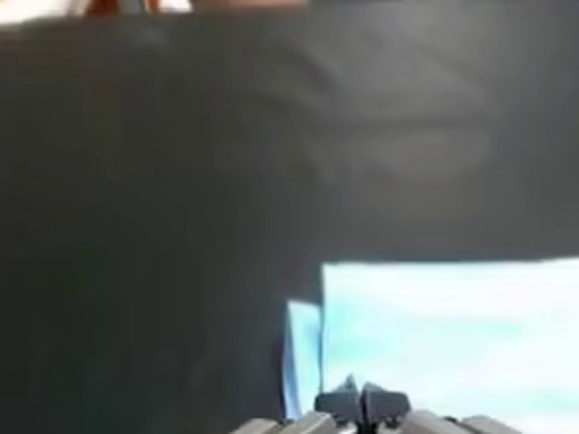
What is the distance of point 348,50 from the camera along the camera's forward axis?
19.05 inches

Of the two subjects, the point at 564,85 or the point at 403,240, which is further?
the point at 564,85

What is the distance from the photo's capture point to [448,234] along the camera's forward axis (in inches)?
12.51

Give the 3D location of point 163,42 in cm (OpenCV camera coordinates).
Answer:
(-9.6, -13.4, 51.2)

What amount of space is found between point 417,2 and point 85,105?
0.282 metres

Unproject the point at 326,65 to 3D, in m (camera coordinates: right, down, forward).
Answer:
(0.028, -0.108, 0.467)

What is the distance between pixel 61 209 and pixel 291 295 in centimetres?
14.4

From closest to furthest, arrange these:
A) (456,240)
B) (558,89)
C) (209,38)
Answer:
(456,240)
(558,89)
(209,38)

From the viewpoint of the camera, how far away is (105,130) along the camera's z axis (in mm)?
417

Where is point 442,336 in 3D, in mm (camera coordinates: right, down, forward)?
(66, 51, 270)

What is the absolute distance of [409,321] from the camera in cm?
27.6

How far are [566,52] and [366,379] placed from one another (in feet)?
1.057

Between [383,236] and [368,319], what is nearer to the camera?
[368,319]

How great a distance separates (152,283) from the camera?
0.308 meters

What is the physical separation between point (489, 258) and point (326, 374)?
10.1 cm

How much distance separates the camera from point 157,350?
10.85 inches

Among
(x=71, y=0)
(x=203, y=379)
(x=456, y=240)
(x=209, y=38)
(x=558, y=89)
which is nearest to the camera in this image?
(x=203, y=379)

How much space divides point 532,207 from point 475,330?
3.70 inches

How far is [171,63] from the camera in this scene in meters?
0.484

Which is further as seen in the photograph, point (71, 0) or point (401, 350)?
point (71, 0)

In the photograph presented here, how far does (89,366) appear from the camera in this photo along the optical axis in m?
0.272

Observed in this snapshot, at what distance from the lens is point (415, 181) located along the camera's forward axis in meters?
0.354

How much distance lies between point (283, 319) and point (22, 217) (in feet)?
0.534
